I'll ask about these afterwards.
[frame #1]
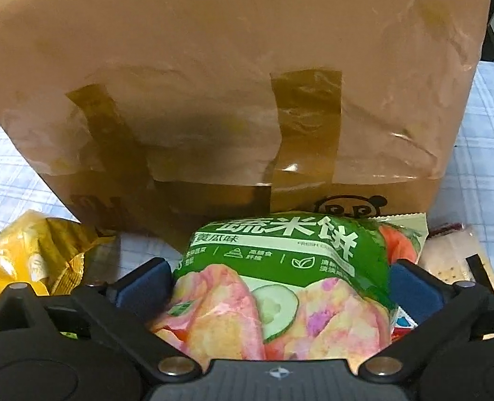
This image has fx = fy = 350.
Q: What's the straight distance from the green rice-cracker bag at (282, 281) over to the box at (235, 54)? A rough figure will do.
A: approx. 4 inches
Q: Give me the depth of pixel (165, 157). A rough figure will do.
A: approx. 8 inches
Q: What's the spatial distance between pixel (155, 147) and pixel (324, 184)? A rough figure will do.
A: approx. 4 inches
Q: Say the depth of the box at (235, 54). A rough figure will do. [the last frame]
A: approx. 5 inches
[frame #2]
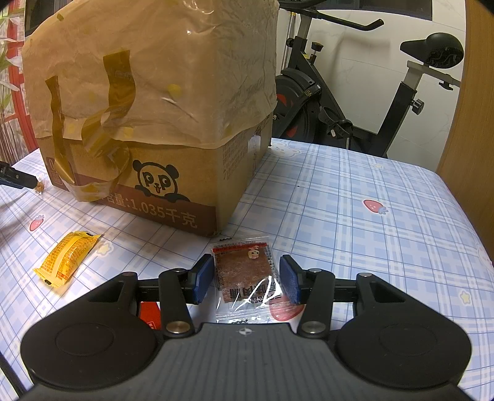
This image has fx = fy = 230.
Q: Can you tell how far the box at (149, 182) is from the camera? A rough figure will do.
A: approx. 7 inches
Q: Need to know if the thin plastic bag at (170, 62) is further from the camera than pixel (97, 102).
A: no
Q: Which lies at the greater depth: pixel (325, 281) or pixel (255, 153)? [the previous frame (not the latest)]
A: pixel (255, 153)
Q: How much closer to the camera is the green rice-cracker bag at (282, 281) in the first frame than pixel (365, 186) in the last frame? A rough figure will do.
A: 6 inches
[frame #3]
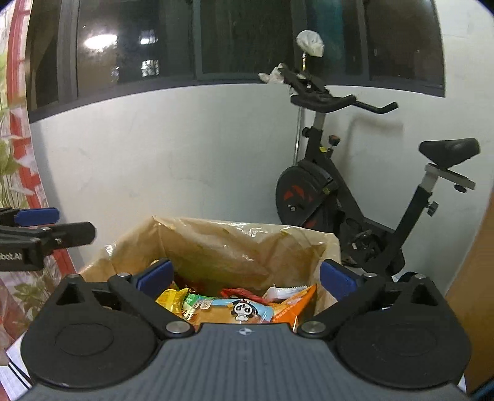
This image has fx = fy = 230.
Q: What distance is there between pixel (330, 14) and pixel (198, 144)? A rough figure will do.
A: approx. 50 inches
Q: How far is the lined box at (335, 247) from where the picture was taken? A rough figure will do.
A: approx. 11 inches
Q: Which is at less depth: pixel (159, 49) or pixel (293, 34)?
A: pixel (159, 49)
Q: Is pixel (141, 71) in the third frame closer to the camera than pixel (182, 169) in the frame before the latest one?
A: no
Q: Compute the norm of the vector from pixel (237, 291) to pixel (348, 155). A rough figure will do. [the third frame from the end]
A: approx. 4 inches
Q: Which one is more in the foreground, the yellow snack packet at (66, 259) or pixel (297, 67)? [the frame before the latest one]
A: the yellow snack packet at (66, 259)
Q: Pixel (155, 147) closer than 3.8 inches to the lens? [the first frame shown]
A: no
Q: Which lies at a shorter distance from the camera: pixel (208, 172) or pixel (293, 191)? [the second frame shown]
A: pixel (208, 172)
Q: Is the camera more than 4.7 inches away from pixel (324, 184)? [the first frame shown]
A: yes
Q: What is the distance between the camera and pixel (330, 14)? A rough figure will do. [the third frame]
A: approx. 43 inches
